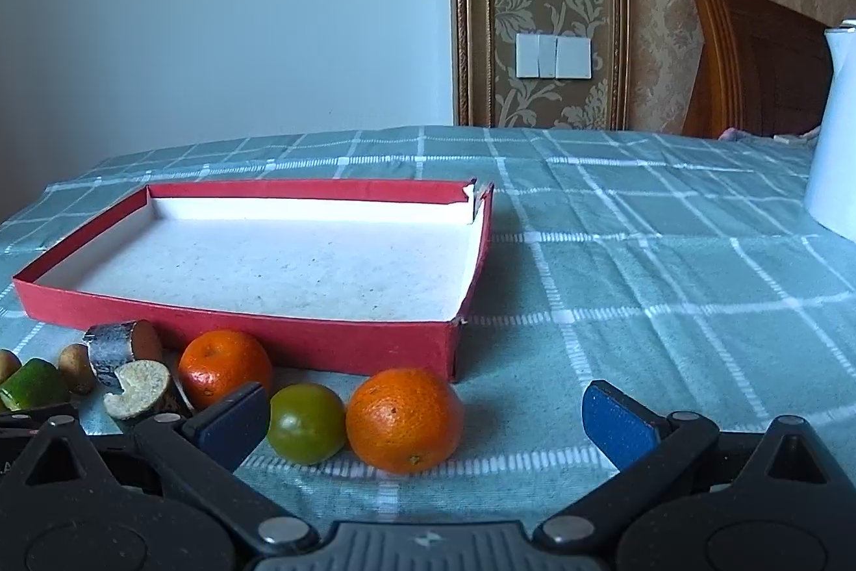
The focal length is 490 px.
(1) Is the red box at column 188, row 258 found to the left or right of the orange at column 404, row 416 in this wrist-cam image?
Solution: left
(2) which direction in depth does the red box at column 188, row 258 travel to get to the orange at column 404, row 416: farther from the camera or closer to it?
Solution: closer
(3) is the orange at column 404, row 416 less than 1.1 inches across
Solution: no
(4) In the photo, is the teal woven cloth at column 671, row 269 right or left of the red box at column 188, row 258?
Solution: right
